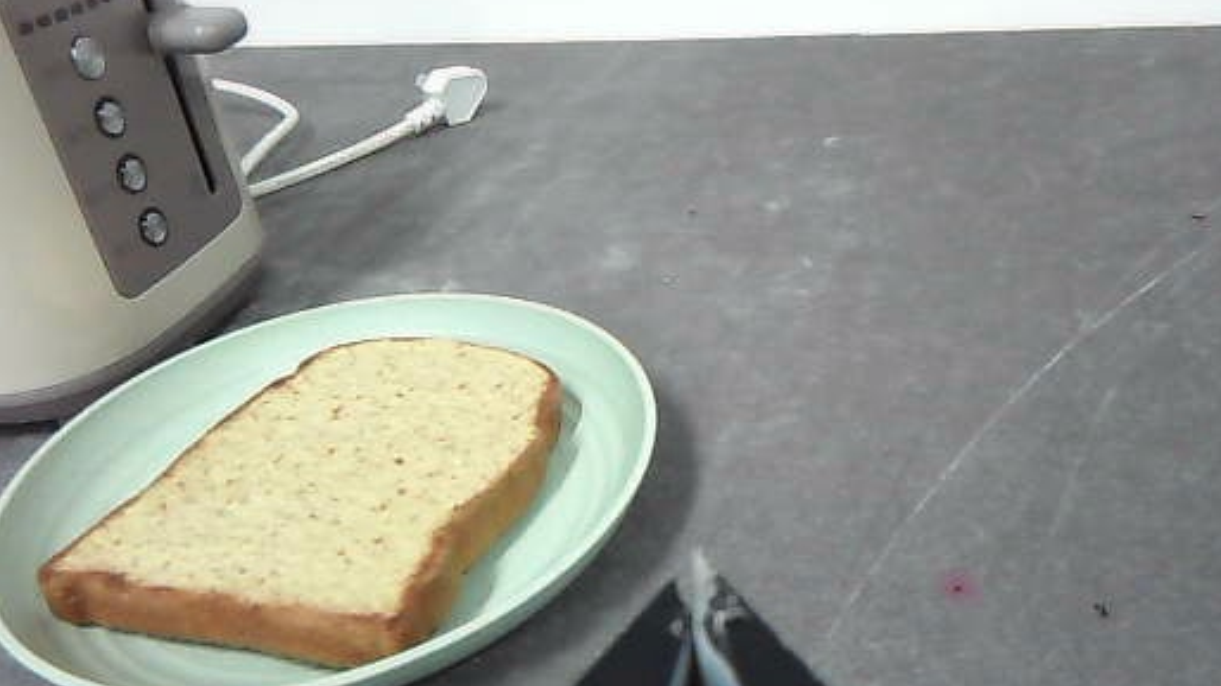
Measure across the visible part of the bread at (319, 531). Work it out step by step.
True span ~ 14.0 cm
Edges: (188, 638), (532, 360)
Span in pixels = sqrt((532 - 188)**2 + (638 - 360)**2) = 442 px
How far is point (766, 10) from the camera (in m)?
0.727
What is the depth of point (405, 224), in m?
0.530
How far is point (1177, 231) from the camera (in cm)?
45.0
